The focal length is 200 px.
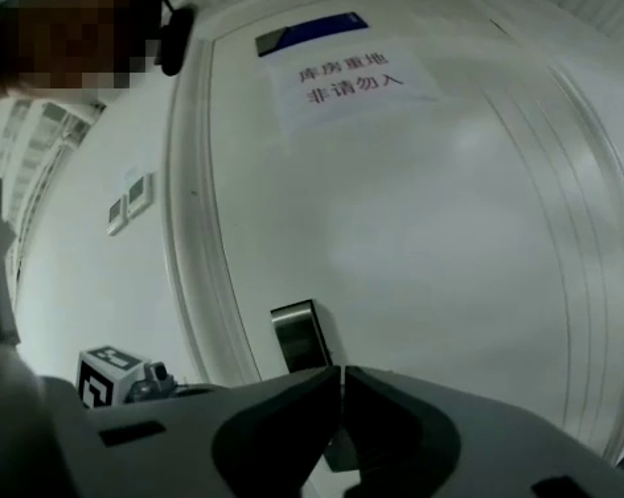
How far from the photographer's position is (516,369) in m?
0.185

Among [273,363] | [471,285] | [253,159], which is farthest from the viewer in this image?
[253,159]

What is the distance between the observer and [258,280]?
1.047 feet

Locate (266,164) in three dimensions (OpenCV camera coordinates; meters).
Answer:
(-0.082, -0.148, 0.346)

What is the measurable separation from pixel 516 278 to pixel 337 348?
30.8 centimetres

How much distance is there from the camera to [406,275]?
0.262 metres

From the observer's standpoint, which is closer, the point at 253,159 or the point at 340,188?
the point at 340,188

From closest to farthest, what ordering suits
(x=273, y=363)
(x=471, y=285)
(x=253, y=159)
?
(x=471, y=285) → (x=273, y=363) → (x=253, y=159)

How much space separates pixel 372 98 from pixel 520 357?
52.5cm

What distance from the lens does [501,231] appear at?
23.1 cm

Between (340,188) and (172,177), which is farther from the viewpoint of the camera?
(172,177)

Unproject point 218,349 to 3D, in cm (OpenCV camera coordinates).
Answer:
(-16.3, 16.4, 30.5)

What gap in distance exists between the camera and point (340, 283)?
0.285m

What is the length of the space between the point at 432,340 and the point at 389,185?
24.4 cm

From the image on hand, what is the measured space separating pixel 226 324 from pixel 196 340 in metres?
0.063

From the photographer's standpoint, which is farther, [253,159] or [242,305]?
[253,159]

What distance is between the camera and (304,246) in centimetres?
30.7

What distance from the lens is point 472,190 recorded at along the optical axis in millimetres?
253

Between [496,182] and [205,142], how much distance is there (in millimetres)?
557

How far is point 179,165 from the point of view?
14.91 inches

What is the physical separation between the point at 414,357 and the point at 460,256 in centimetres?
16.7

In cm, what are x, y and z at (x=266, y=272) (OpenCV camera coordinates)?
(-7.3, 3.7, 31.7)

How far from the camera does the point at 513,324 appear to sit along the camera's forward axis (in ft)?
0.665
